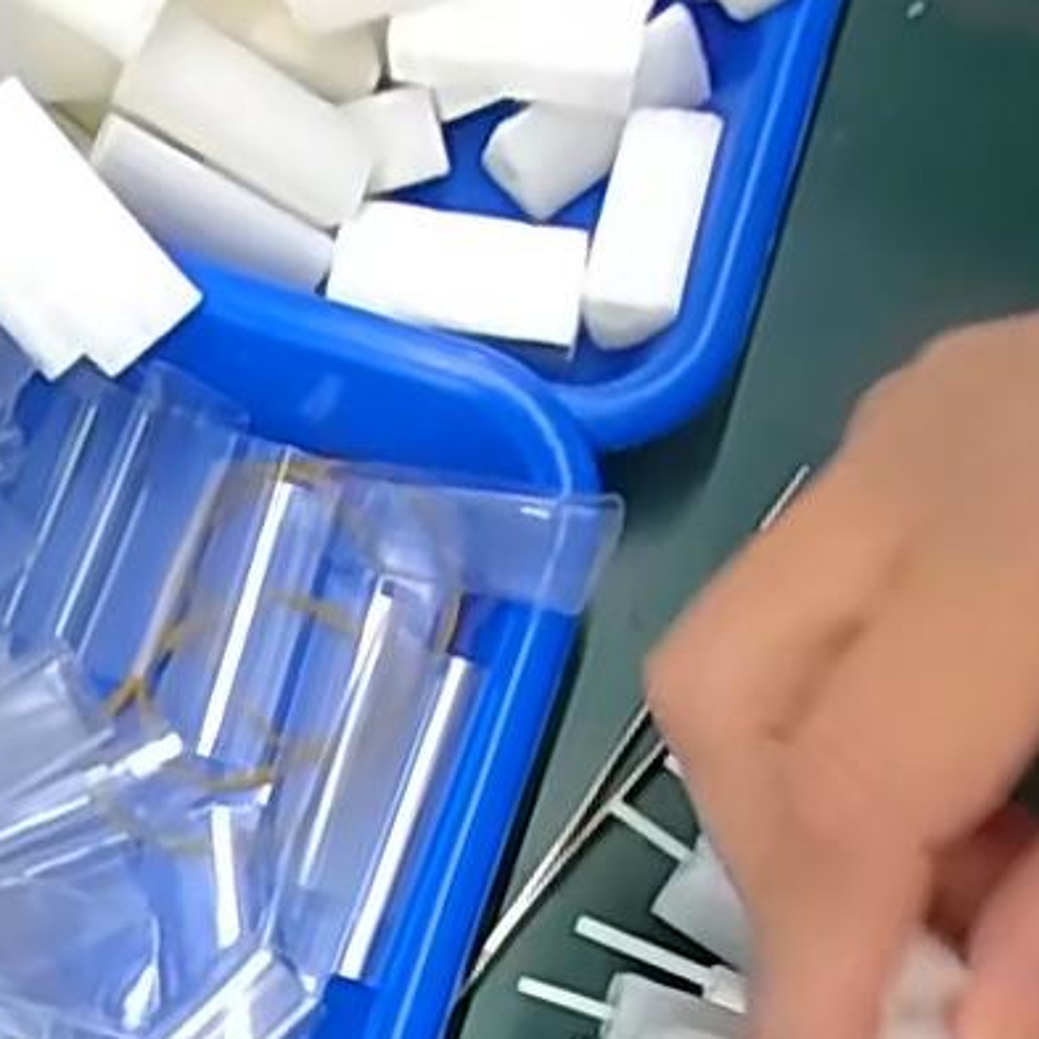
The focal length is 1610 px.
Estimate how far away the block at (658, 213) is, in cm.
29.9
